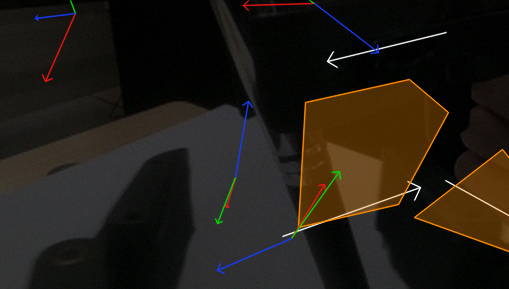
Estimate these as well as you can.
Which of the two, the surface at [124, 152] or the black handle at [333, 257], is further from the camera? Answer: the surface at [124, 152]
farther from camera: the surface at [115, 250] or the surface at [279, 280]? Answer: the surface at [279, 280]
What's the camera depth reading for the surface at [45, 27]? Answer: 145.2 cm
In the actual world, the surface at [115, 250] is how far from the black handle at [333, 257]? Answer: 4.5 cm
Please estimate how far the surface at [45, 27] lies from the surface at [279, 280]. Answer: 147.6 cm
